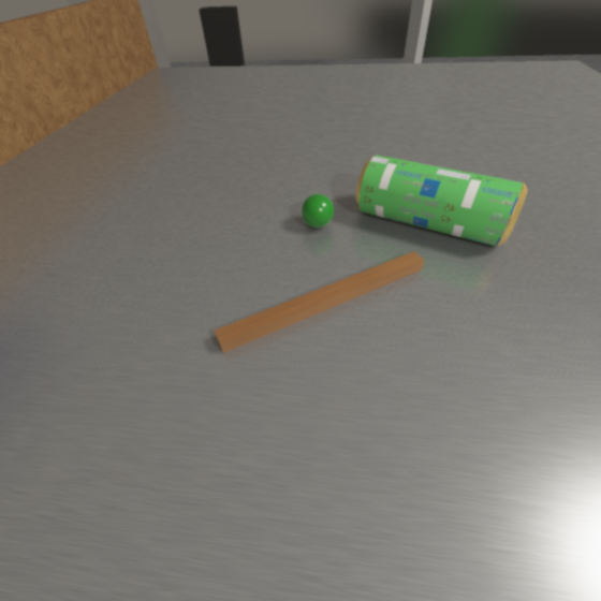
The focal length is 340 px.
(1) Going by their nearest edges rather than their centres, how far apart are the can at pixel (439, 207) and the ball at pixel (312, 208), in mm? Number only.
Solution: 23
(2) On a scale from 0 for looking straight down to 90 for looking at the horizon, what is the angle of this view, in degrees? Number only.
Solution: 43
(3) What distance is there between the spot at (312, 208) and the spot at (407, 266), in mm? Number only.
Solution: 100
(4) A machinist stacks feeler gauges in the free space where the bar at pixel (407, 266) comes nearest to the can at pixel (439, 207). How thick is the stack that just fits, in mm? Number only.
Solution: 37
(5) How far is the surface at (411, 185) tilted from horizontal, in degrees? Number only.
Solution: 46
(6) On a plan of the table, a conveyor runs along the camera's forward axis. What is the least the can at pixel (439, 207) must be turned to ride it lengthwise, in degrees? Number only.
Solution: 58
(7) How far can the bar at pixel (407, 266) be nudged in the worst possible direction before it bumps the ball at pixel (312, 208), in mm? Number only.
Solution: 73
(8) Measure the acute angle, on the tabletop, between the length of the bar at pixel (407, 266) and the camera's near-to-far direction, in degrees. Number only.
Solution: 66
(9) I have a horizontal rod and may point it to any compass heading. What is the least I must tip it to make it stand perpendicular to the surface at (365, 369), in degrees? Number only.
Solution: 90
